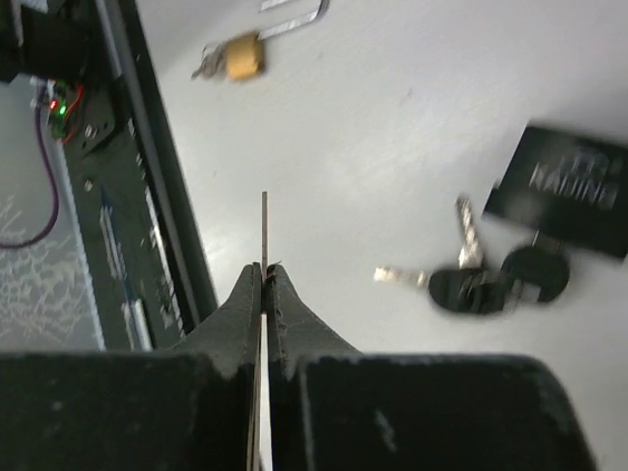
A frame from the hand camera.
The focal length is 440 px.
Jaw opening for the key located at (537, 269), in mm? 26 mm
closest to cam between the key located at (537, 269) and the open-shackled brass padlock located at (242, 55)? the key
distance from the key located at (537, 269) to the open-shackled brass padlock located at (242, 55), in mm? 226 mm
